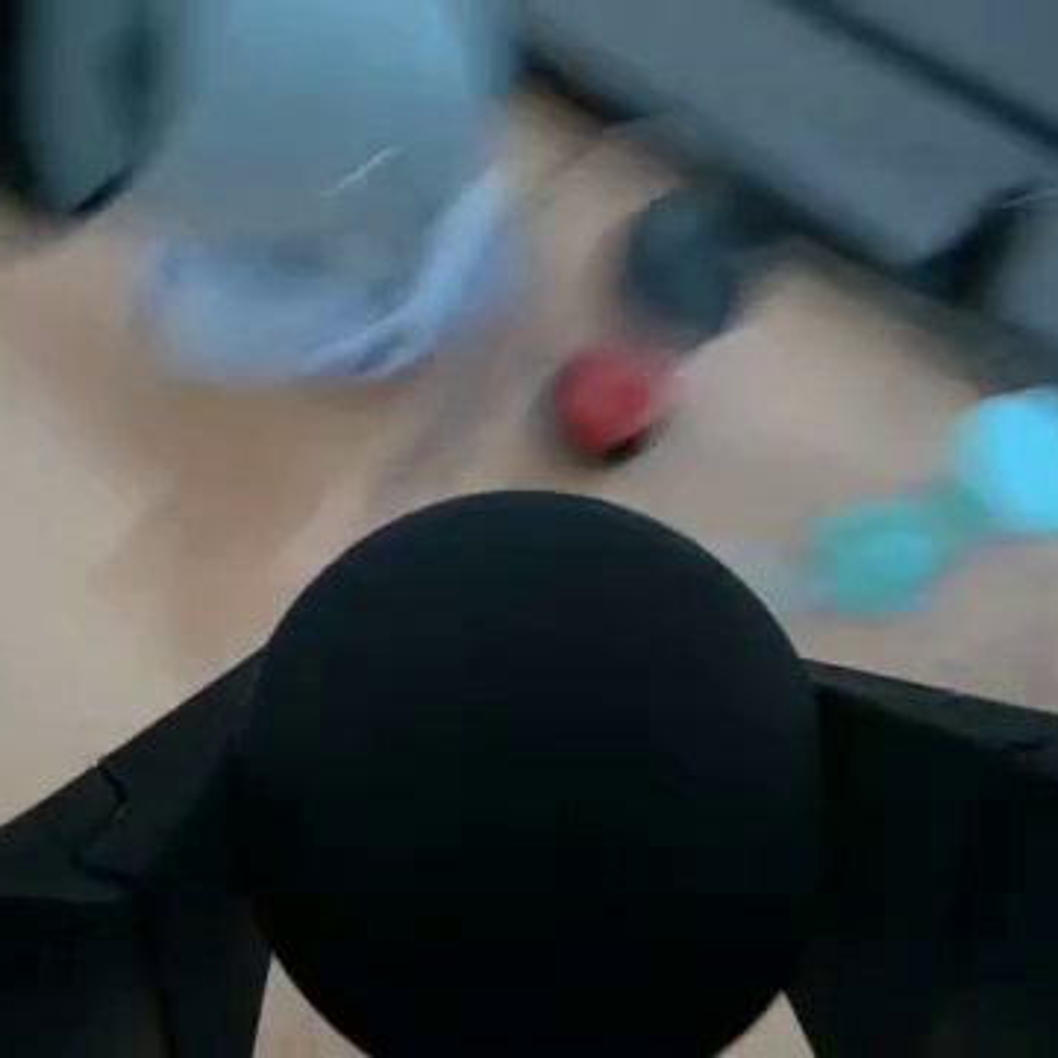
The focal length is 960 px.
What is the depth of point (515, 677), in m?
0.075
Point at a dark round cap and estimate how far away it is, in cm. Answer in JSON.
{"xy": [527, 759], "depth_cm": 7.3}
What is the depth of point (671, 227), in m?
0.284
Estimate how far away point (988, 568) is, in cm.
37.1
